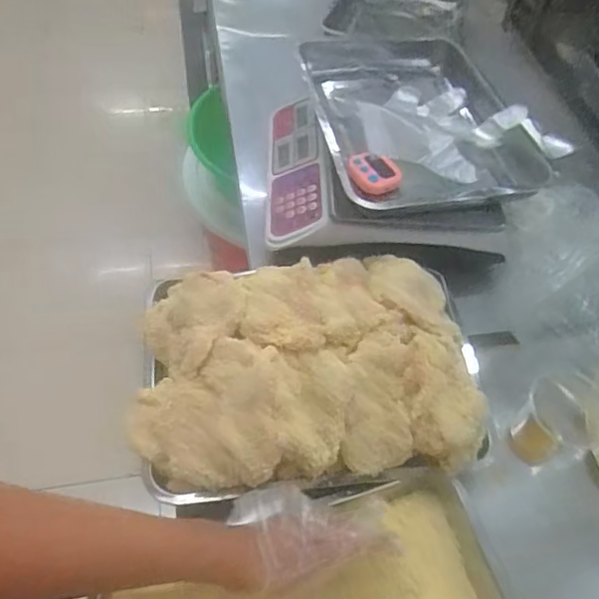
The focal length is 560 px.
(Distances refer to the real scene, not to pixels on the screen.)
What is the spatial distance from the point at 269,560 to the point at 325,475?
15.4 centimetres

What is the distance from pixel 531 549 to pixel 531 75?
1.788 m

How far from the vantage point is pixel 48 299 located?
7.809ft

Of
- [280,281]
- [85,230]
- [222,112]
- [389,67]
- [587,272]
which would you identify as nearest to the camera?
[280,281]

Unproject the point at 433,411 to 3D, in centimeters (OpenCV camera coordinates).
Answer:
(13.4, 11.2, 56.5)

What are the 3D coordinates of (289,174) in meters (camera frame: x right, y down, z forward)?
(-0.016, -0.186, 0.838)

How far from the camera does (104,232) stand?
226.4 cm

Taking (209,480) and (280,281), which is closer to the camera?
(209,480)

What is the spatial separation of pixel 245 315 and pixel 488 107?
0.582 m

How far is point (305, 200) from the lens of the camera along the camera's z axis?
78.2 centimetres

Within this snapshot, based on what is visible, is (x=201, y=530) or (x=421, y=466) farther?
(x=421, y=466)

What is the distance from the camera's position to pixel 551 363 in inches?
28.94

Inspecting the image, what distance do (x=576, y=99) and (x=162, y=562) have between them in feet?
7.124

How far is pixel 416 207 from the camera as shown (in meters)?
0.715

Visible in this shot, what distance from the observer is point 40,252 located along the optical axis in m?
2.330

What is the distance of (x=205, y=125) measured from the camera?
129.6cm

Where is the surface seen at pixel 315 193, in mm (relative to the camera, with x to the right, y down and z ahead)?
(23, -146, 776)

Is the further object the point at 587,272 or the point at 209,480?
the point at 587,272

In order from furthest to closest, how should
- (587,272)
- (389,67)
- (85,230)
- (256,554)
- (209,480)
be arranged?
1. (85,230)
2. (389,67)
3. (587,272)
4. (209,480)
5. (256,554)

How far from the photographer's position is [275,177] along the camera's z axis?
2.818ft

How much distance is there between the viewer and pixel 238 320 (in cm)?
60.1

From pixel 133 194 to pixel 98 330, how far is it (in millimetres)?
593

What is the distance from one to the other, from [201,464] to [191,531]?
0.122 m
